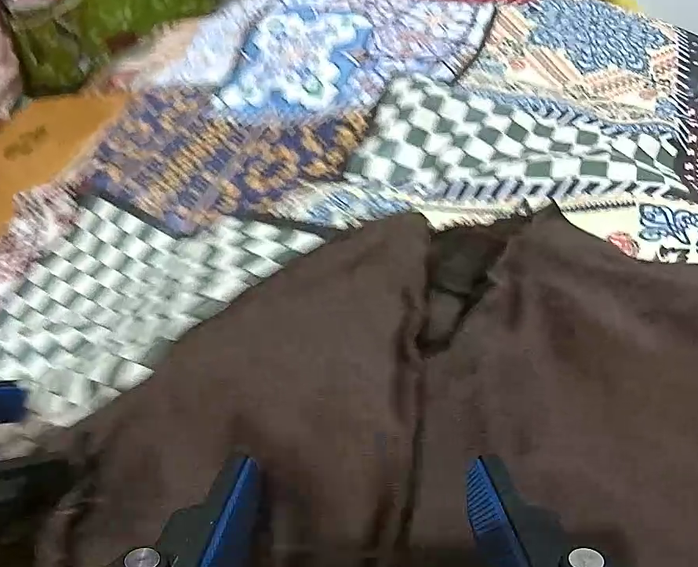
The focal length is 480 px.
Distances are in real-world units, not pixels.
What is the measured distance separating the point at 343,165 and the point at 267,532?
0.242 metres

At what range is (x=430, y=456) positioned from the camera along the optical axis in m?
0.117

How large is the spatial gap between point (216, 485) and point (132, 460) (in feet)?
0.168

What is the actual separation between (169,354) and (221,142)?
0.882 feet

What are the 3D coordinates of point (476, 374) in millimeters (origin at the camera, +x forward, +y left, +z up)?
(136, -37, -26)

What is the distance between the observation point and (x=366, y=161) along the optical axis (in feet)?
0.980

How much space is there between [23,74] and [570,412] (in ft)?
5.910

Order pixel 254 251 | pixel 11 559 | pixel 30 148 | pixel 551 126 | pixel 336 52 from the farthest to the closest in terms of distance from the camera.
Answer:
pixel 30 148, pixel 336 52, pixel 551 126, pixel 254 251, pixel 11 559

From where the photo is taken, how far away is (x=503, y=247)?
0.174 metres

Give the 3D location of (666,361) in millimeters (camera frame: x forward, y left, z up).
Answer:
(122, -95, -20)

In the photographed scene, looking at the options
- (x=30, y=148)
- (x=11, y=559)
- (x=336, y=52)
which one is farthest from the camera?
(x=30, y=148)

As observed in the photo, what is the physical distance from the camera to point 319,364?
0.143 m

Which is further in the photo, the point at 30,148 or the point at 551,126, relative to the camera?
the point at 30,148

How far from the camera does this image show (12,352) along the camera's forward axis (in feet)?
0.839

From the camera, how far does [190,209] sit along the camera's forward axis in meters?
0.346

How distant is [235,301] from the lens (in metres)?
0.168

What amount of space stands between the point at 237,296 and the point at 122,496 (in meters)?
0.080

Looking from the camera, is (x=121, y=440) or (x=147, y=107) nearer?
(x=121, y=440)

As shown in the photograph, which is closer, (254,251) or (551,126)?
(254,251)

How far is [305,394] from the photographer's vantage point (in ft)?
0.444

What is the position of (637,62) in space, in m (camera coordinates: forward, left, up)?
(0.324, -0.236, 0.194)

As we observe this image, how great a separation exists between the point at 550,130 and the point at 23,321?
0.383 m

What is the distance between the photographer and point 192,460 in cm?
12.5
